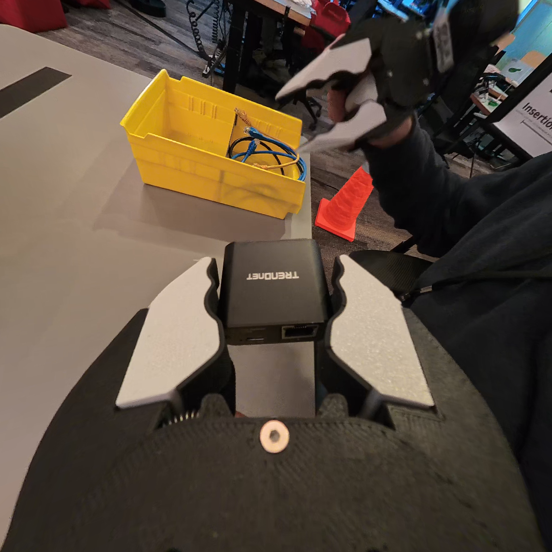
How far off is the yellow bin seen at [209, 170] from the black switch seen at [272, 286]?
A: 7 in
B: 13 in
B
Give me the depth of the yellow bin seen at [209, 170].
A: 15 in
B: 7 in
A
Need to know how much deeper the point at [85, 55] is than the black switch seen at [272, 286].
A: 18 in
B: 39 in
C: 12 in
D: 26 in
A
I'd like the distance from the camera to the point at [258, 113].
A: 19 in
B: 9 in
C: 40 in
A
